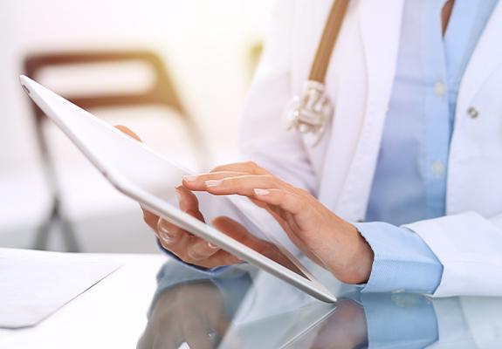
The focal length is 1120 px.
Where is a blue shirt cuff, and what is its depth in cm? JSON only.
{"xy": [399, 260], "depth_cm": 90.7}
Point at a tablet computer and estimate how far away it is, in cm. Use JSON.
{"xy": [161, 199], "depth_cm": 74.2}
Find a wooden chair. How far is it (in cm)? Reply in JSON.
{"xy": [92, 101], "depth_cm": 226.2}
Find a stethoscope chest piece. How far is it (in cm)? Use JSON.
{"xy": [310, 112], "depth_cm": 111.6}
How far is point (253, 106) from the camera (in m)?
1.232
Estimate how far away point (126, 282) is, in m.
0.912
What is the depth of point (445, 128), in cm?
109.9
